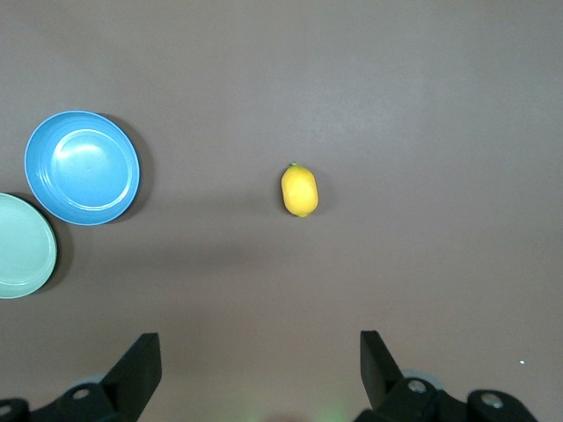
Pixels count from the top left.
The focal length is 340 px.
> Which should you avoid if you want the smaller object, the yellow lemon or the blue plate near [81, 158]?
The blue plate
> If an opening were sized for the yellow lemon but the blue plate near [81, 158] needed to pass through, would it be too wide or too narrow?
Too narrow
